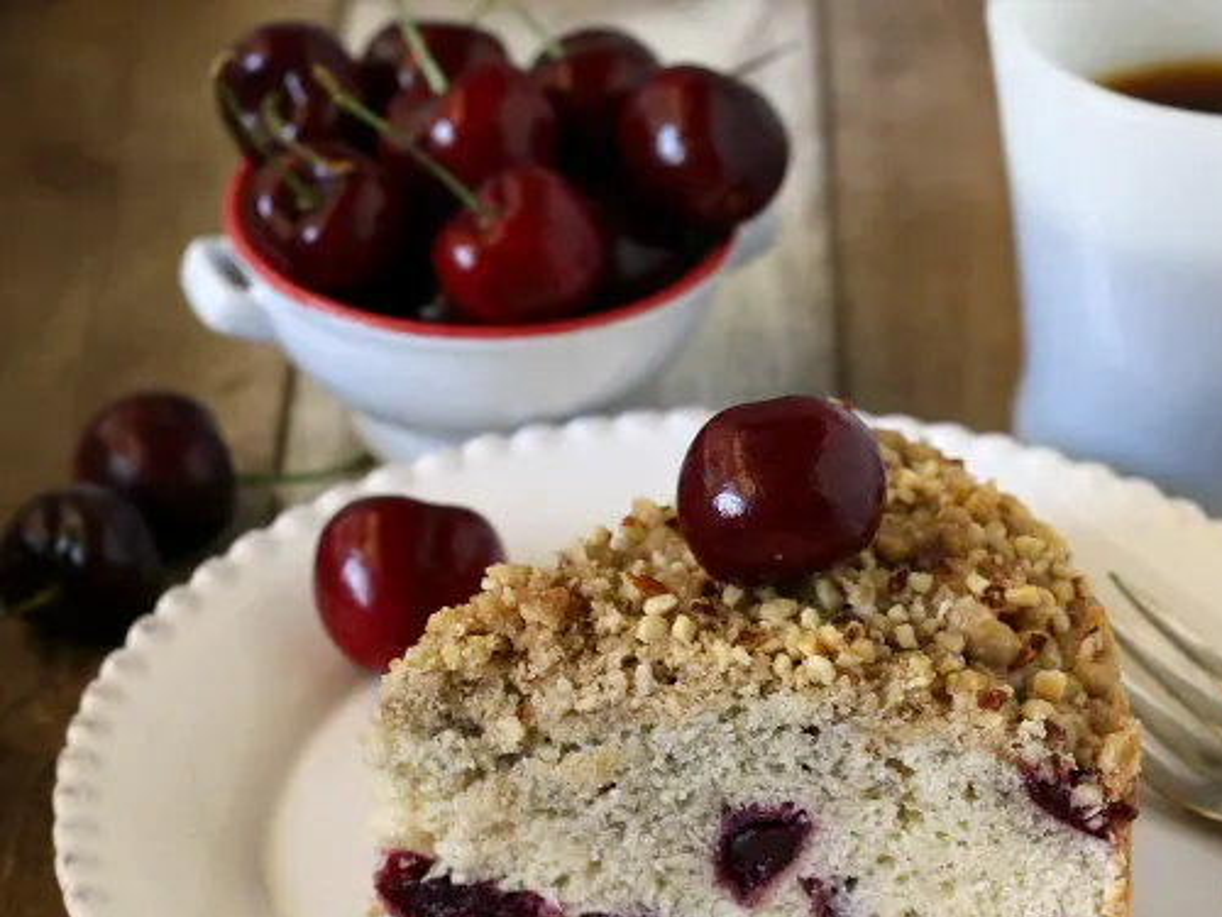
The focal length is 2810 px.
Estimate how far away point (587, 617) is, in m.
0.359
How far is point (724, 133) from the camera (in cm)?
42.6
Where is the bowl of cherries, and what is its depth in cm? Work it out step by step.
Pixel: (480, 216)
Endpoints: (186, 250), (773, 196)
Apparent size = √((773 − 186)² + (250 − 196)²) = 589 px
Actual size ≈ 9.0 cm
Distance from the camera = focal length × actual size ÷ apparent size = 2810 × 9.0 ÷ 589 = 42.9 cm
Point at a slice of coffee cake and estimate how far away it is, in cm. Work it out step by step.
Pixel: (775, 747)
Endpoints: (380, 761), (1135, 732)
Apparent size = √((1135 − 380)² + (761 − 732)²) = 756 px
Actual size ≈ 9.7 cm
Distance from the camera = focal length × actual size ÷ apparent size = 2810 × 9.7 ÷ 756 = 36.1 cm
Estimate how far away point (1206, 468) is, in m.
0.435
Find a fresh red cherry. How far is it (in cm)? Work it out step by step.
Pixel: (780, 490)
Endpoints: (680, 524), (881, 456)
Apparent size = √((881 − 680)² + (524 − 456)²) = 212 px
Actual size ≈ 2.7 cm
Distance from the camera = focal length × actual size ÷ apparent size = 2810 × 2.7 ÷ 212 = 35.8 cm
